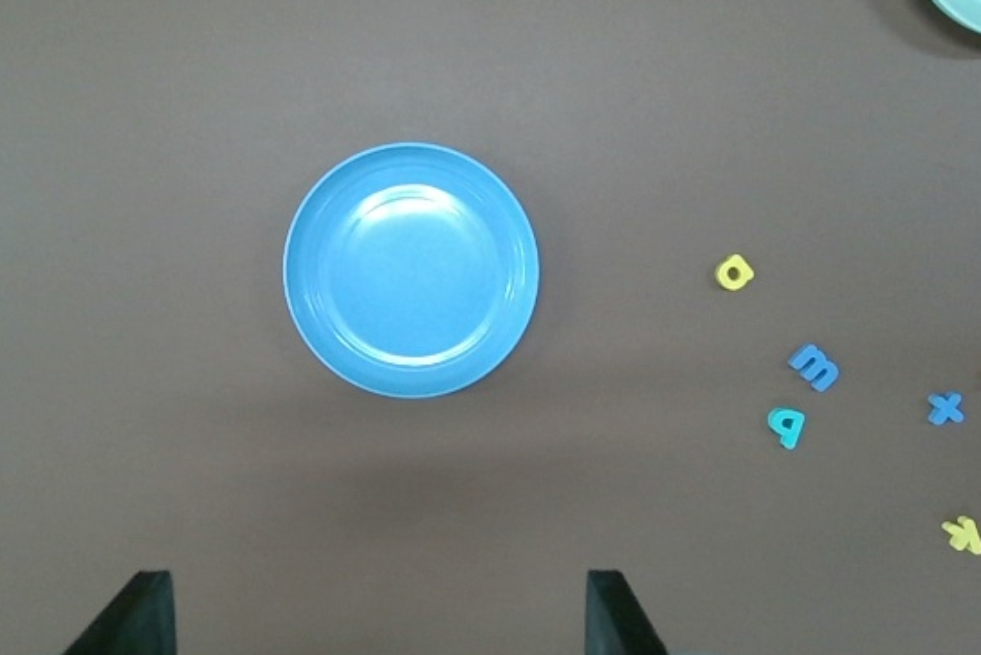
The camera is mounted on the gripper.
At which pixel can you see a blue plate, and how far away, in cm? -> 412,267, 55.8 centimetres
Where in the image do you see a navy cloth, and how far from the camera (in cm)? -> No navy cloth in view, so I can't say.
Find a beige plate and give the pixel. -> No beige plate in view, so I can't say.
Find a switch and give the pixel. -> This image doesn't seem to have a switch in it.
